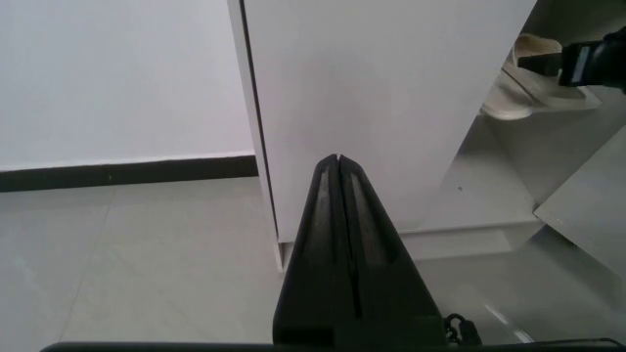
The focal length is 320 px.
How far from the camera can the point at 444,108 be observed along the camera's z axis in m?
0.353

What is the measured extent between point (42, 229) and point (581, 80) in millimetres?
1020

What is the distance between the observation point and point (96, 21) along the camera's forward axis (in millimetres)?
521

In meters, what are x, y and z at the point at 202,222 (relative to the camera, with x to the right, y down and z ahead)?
(-0.247, 0.102, 0.739)

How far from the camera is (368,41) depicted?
11.20 inches

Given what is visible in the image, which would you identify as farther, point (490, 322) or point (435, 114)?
point (490, 322)

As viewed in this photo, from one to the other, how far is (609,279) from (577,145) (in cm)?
36.1

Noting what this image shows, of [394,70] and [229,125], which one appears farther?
[229,125]

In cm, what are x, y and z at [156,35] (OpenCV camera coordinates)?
(-26.1, -24.6, 54.4)

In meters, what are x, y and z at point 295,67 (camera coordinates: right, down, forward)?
(-0.013, -0.103, 0.297)

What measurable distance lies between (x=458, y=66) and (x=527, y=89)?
0.212m

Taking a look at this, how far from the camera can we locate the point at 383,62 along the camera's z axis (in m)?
0.302

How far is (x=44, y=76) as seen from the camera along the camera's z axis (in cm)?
58.3

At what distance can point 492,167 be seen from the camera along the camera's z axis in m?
0.644

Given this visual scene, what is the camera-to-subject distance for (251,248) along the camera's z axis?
70.7 cm

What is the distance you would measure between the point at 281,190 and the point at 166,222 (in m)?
0.431

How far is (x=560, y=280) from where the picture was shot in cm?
66.9

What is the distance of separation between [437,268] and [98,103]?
78.2cm

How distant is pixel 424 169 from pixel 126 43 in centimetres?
53.9

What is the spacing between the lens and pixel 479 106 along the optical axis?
1.167 feet

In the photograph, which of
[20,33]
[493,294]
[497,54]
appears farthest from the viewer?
[493,294]

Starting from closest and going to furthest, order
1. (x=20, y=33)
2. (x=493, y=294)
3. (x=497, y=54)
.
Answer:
1. (x=497, y=54)
2. (x=20, y=33)
3. (x=493, y=294)

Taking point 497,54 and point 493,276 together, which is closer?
point 497,54
